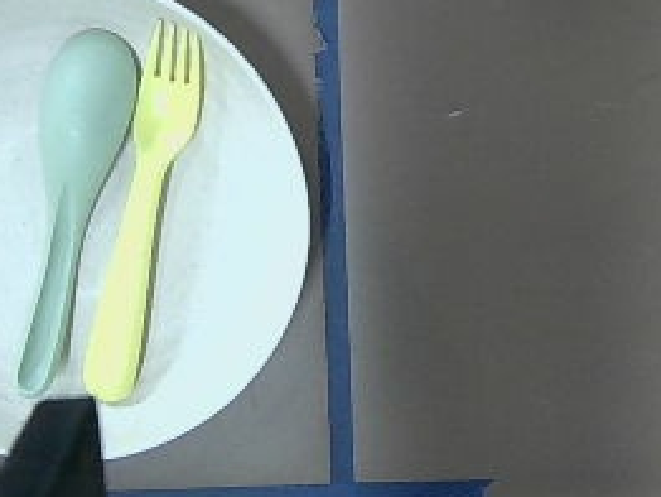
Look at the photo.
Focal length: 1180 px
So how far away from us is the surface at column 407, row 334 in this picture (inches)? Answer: 19.6 inches
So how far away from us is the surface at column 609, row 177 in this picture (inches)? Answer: 18.7 inches
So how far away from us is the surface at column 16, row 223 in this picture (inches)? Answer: 19.4 inches
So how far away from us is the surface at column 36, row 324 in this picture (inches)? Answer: 19.7 inches
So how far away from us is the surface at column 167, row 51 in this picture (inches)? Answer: 18.1 inches
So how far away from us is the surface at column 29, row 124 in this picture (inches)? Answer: 18.9 inches
